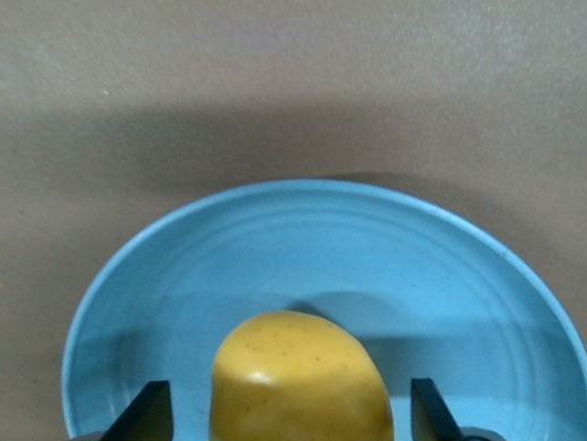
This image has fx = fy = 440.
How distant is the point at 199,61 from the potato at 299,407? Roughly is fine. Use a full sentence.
Between the potato at 299,407 and the point at 199,61, the distance is 5 inches.
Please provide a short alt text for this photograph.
A smooth yellow item rests on a light blue plate set on a brownish-grey surface.
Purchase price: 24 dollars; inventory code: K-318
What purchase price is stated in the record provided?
The stated purchase price is 24 dollars.
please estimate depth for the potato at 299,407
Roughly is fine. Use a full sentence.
The potato at 299,407 lies at roughly 6 inches from the camera.
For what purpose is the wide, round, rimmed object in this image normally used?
It is normally used for holding or serving food.
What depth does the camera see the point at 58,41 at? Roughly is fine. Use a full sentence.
In camera coordinates, the point at 58,41 has a depth of 7 inches.
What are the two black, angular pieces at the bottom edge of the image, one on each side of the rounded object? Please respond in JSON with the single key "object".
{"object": "gripper fingers"}
